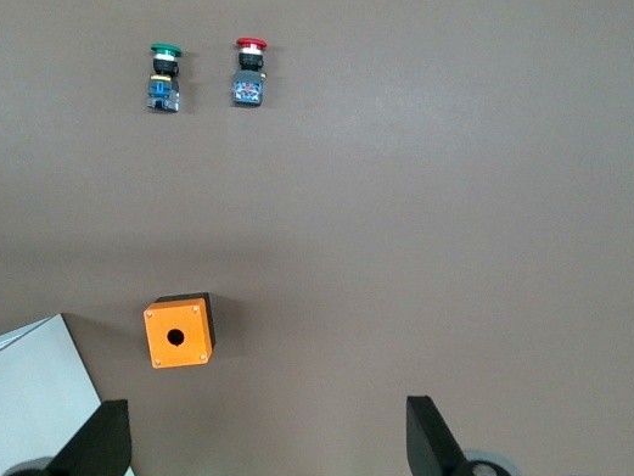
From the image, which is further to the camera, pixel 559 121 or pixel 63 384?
pixel 559 121

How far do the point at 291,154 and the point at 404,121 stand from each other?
15.4 centimetres

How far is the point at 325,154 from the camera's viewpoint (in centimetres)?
62.4

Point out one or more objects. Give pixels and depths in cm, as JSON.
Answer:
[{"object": "red button", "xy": [250, 73], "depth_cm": 57.9}]

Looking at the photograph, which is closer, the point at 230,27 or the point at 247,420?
the point at 230,27

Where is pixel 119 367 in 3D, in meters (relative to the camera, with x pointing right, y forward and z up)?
(-0.280, 0.658, -0.183)

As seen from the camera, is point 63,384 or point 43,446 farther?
point 63,384

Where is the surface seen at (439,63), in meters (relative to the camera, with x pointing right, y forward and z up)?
(0.158, 0.610, 0.225)

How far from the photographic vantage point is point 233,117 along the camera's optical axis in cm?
61.3

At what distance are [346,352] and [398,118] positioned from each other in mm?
327

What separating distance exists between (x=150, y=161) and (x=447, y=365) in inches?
19.60

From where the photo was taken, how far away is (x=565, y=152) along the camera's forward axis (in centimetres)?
63.2

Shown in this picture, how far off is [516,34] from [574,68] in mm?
89

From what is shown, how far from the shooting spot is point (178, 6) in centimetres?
58.9

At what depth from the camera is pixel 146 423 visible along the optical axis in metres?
0.674

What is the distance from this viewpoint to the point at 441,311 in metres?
0.661

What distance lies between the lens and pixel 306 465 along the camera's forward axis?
69.2 cm

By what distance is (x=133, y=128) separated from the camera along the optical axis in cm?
60.9
